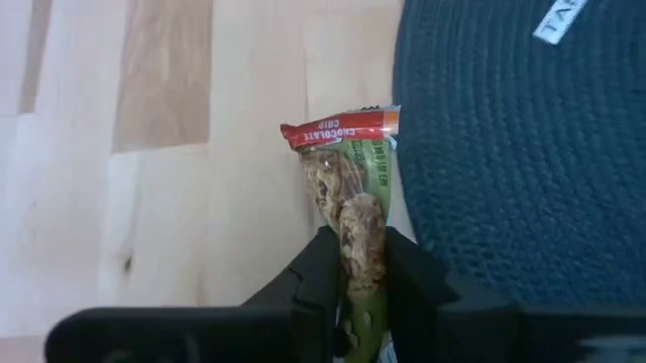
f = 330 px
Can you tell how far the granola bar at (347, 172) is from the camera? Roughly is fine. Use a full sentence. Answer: The granola bar at (347, 172) lies at roughly 10 cm from the camera.
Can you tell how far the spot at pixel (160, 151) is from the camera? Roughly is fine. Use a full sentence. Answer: The spot at pixel (160, 151) lies at roughly 14 cm from the camera.
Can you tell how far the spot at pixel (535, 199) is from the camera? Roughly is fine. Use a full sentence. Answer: The spot at pixel (535, 199) lies at roughly 11 cm from the camera.
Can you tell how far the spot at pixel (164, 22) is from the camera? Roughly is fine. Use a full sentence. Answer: The spot at pixel (164, 22) lies at roughly 16 cm from the camera.
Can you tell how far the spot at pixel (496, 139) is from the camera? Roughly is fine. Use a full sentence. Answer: The spot at pixel (496, 139) lies at roughly 12 cm from the camera.
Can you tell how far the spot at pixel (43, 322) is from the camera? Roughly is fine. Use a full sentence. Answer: The spot at pixel (43, 322) lies at roughly 13 cm from the camera.
